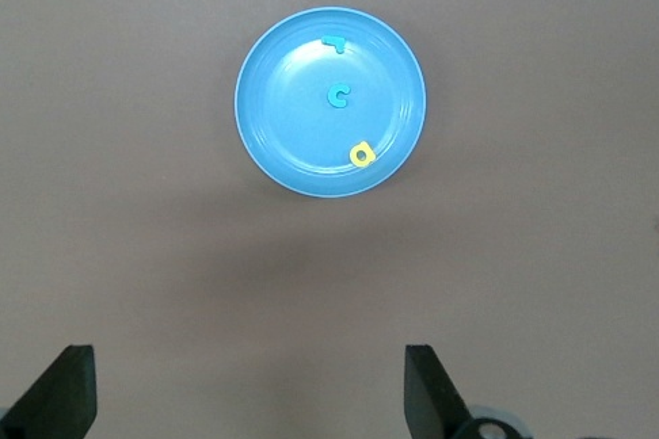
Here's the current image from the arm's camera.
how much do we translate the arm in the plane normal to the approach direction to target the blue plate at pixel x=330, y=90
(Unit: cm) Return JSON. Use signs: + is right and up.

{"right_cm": 5.8, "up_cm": 9.9}

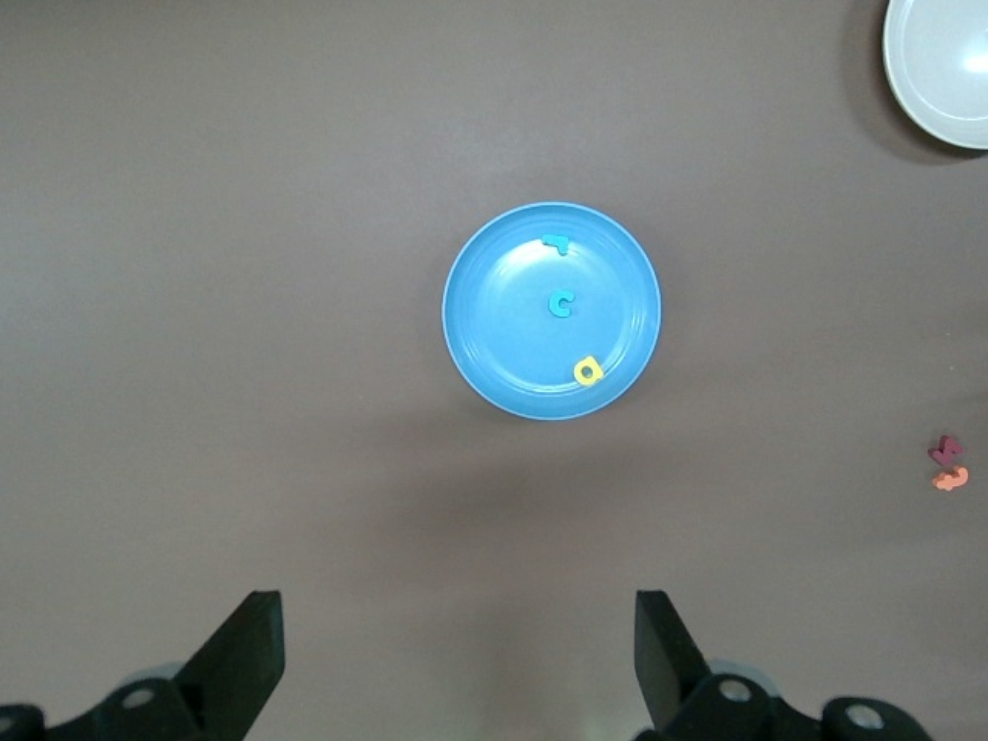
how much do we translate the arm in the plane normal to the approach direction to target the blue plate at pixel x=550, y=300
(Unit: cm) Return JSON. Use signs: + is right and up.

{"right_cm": 5.7, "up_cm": 9.9}

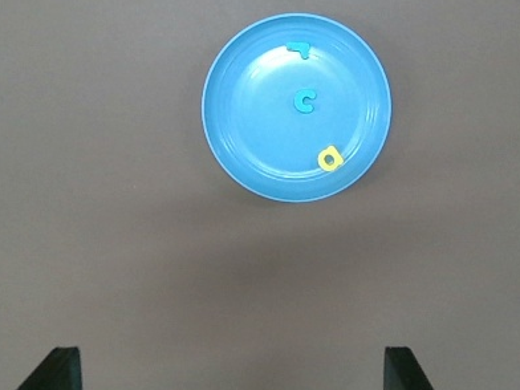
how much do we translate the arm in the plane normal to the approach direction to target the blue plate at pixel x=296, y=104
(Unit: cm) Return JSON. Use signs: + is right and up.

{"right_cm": 4.1, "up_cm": 9.2}

